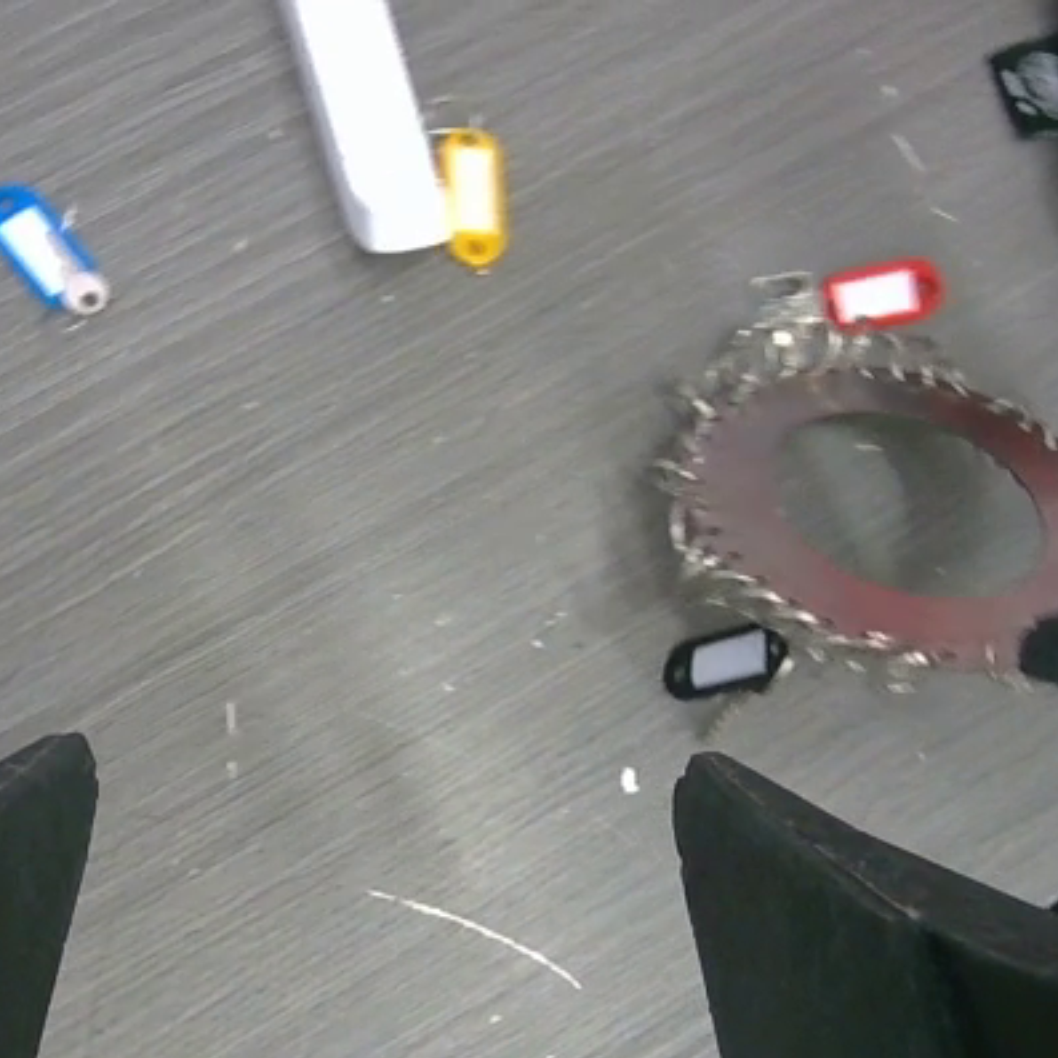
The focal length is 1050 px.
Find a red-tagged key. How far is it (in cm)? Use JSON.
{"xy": [886, 294], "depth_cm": 37.8}
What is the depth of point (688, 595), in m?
0.37
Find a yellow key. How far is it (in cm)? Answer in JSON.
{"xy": [470, 158], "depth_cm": 36.3}
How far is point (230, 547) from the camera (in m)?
0.35
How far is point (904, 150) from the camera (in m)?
0.39
